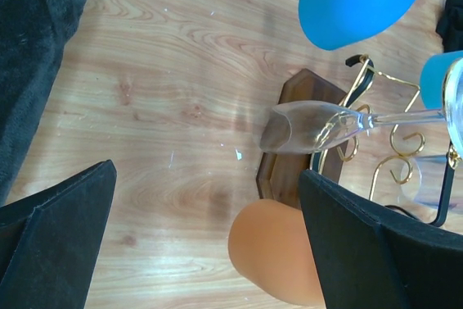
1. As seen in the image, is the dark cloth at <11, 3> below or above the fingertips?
The dark cloth at <11, 3> appears above the fingertips in the image.
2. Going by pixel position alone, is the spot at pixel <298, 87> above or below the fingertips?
In the picture, the spot at pixel <298, 87> is above the fingertips.
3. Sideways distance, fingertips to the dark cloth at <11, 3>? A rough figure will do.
Maybe 10 centimetres left.
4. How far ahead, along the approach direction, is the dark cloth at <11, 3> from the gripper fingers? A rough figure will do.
Approximately 8 centimetres.
